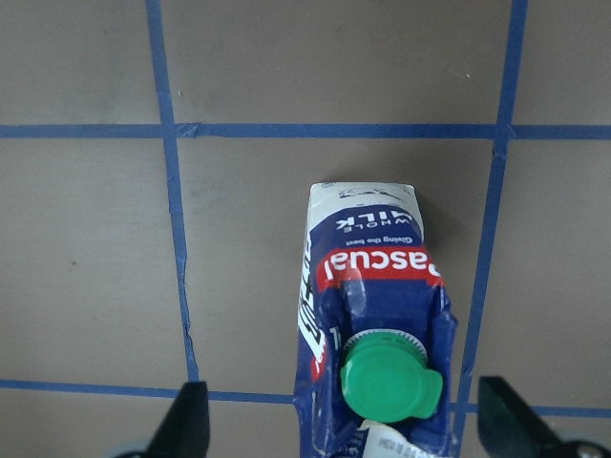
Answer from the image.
depth reading for the point at <542, 96> (centimetres):
29.6
larger camera distance the point at <43, 355> or the point at <66, 93>:
point at <43, 355>
farther one between the point at <496, 352> and the point at <311, 401>:
point at <496, 352>
the point at <594, 440> distance from viewpoint (centimetres):
38.9
range to the point at <514, 311> (centimetres):
35.1
real distance the point at <542, 96> to the point at <594, 440> (centimetres):
30.6
